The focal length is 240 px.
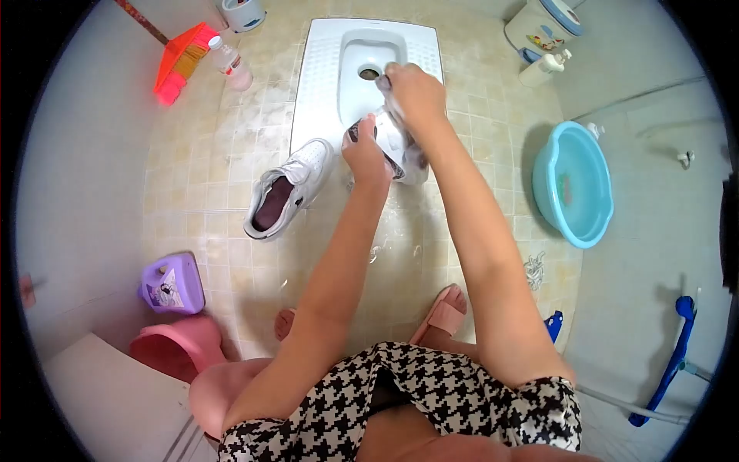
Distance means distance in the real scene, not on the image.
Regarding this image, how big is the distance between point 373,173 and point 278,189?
0.294 meters

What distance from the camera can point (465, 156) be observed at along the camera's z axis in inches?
10.46

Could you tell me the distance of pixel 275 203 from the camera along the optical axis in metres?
0.507

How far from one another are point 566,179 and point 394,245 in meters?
0.616

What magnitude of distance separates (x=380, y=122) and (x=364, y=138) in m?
0.038

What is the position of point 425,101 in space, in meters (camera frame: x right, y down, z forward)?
(0.060, -0.165, 0.256)

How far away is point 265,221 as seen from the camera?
1.645 feet

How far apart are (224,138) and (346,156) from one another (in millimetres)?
438

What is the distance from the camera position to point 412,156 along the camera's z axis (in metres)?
0.336

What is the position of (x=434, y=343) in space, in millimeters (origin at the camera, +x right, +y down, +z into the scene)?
(147, 276, 544)

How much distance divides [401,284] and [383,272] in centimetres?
5.9

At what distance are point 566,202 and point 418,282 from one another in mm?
555

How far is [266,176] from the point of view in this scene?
414 millimetres

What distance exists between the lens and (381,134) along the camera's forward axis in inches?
12.66

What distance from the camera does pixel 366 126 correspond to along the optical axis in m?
0.303

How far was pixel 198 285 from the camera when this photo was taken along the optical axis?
509mm

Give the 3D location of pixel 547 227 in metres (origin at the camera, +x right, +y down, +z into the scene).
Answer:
(0.579, -0.022, 0.649)

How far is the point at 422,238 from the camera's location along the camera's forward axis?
2.004 ft
